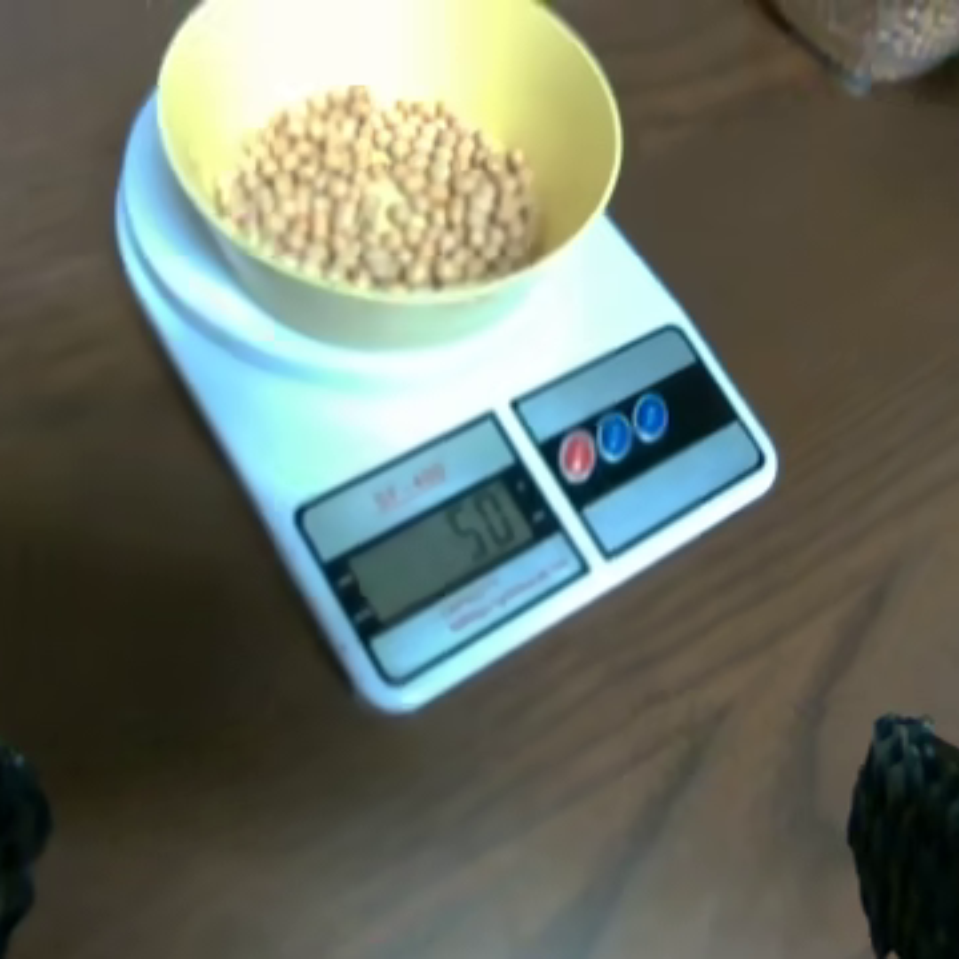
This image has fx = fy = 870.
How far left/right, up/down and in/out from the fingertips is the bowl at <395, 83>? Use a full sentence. Relative to the gripper's fingertips, the bowl at <395, 83> is positioned 18 mm left, 65 mm up and 230 mm forward.
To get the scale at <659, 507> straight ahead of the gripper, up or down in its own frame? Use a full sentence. In the gripper's frame, the vertical direction toward the scale at <659, 507> is down.
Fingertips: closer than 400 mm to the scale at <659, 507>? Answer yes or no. yes
